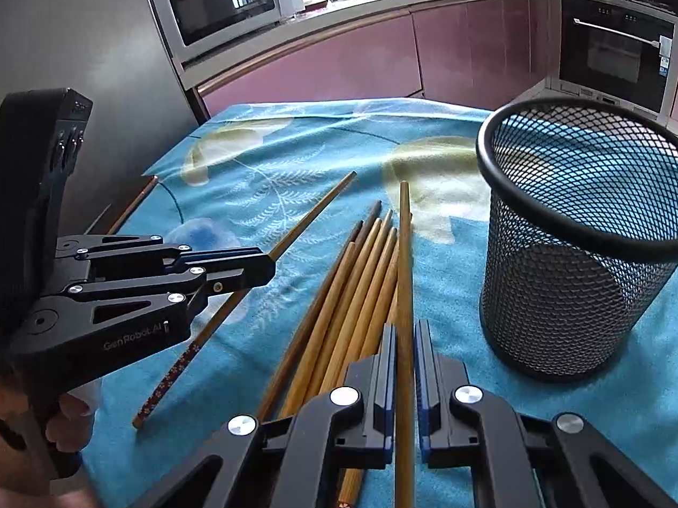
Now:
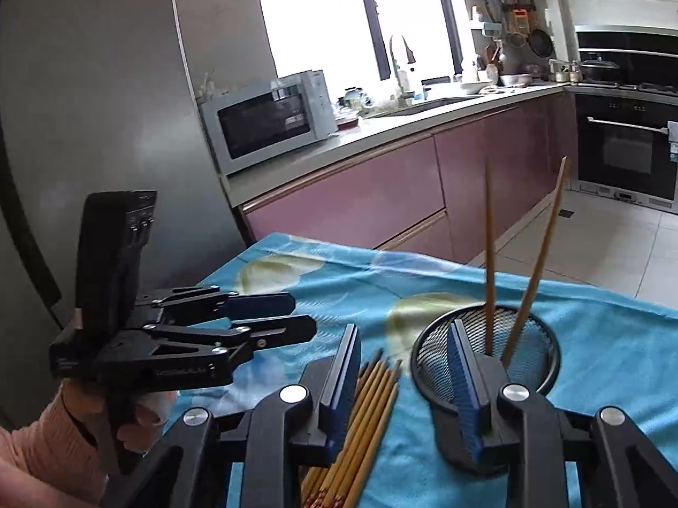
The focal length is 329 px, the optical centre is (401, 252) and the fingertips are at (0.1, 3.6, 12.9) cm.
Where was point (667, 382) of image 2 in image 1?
out of view
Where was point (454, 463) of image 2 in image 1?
[513, 365]
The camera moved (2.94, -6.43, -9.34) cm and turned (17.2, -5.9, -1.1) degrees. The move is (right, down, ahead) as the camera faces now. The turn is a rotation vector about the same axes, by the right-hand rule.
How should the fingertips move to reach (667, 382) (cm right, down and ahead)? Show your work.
In image 1: out of view, so can't triangulate
Depth by eye ≈ 20.3 cm
Right of the camera ≈ 23.5 cm
Down from the camera ≈ 11.5 cm
Offset = (right, down, depth) - fingertips = (23.5, 11.5, 20.3) - (0.1, 3.6, 12.9) = (23.4, 7.9, 7.4) cm
Is that point where the fingertips would close? no
